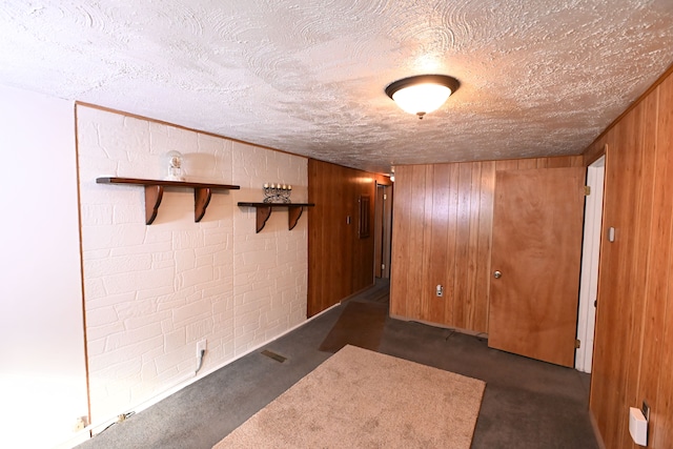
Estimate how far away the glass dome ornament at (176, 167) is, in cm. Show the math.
Edges: (174, 150), (174, 180)
Physical size ≈ 23.5 cm
Apparent size = 180 - 150 = 30 px
Focal length ≈ 310 px
Depth = focal length × physical size / apparent size = 310 × 23.5 / 30 = 242.8 cm
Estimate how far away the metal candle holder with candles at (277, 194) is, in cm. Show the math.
Edges: (262, 188), (292, 188)
Physical size ≈ 32.4 cm
Apparent size = 292 - 262 = 30 px
Depth = focal length × physical size / apparent size = 310 × 32.4 / 30 = 334.8 cm
